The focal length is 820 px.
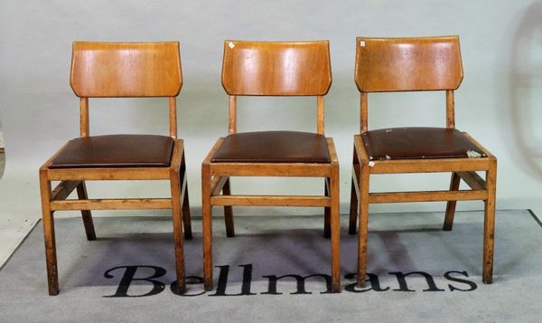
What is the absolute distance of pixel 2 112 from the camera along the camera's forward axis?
4.28 metres

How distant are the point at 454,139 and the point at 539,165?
1.36 meters

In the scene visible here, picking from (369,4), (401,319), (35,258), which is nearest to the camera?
(401,319)

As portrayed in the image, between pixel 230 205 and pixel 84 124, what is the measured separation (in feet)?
2.13

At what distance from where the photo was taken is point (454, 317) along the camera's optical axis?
264cm

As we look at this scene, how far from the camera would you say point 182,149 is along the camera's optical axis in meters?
3.06

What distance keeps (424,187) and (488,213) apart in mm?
1144

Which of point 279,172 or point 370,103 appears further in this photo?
point 370,103

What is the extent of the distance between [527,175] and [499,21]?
0.77 m

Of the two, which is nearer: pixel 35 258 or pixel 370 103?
pixel 35 258

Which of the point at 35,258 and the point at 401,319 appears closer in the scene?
the point at 401,319

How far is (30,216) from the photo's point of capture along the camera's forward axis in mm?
3668

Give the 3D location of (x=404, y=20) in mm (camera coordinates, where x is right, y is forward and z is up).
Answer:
(657, 4039, 695)

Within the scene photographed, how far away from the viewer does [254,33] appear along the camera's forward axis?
405 centimetres

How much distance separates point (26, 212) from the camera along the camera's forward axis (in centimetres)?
372

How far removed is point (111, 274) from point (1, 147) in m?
2.23

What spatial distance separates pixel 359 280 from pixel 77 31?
205cm

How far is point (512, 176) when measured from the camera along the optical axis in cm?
401

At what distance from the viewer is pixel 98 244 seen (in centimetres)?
333

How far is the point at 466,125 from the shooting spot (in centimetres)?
423

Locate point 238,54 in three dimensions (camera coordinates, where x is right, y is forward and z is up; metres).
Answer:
(-0.13, 3.19, 0.41)

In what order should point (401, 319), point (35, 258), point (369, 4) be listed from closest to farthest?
1. point (401, 319)
2. point (35, 258)
3. point (369, 4)

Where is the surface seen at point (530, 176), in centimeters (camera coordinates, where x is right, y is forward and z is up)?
(127, 401, -8)
